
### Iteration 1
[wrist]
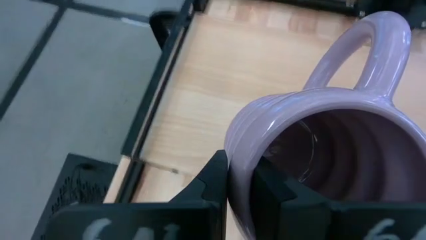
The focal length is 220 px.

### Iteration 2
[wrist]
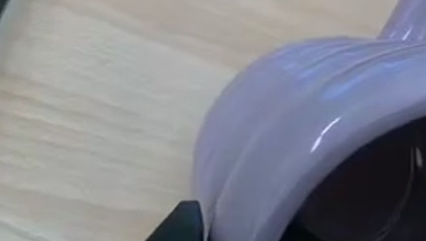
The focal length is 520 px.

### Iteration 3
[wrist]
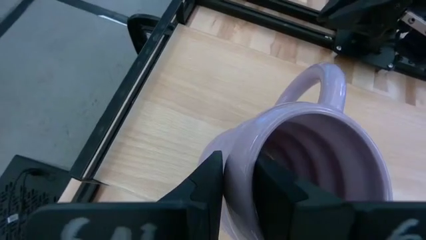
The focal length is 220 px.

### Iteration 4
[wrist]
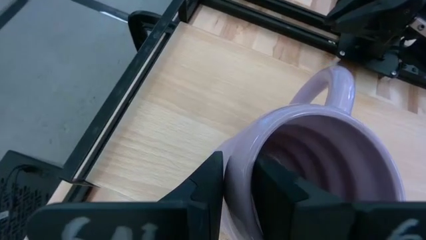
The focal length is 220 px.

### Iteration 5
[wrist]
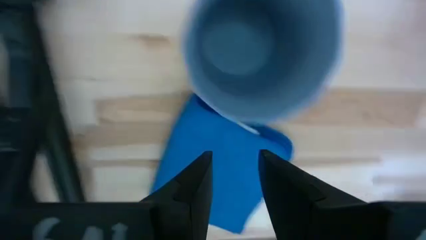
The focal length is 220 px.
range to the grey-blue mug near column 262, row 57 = 20.8 cm.
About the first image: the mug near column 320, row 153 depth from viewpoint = 14.0 cm.
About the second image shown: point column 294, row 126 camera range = 9.2 cm.
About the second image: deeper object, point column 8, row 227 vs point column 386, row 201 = Point column 8, row 227.
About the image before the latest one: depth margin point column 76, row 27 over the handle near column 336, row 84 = 125.0 cm.
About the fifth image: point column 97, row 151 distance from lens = 24.0 cm.
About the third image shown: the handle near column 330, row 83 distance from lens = 11.7 cm.
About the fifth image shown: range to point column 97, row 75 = 20.6 cm.
